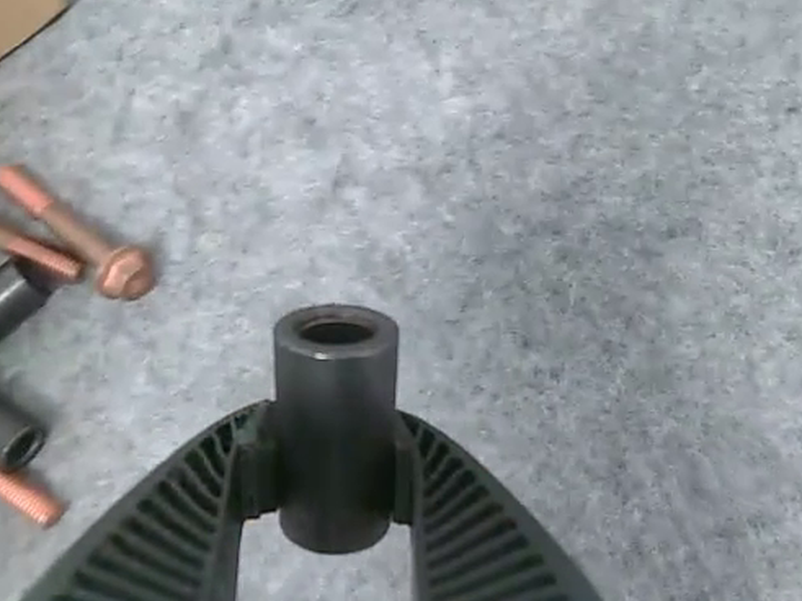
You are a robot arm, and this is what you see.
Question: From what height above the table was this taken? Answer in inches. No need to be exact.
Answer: It's 9 in up.

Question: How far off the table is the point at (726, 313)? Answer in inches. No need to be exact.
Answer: Its height is 0 in.

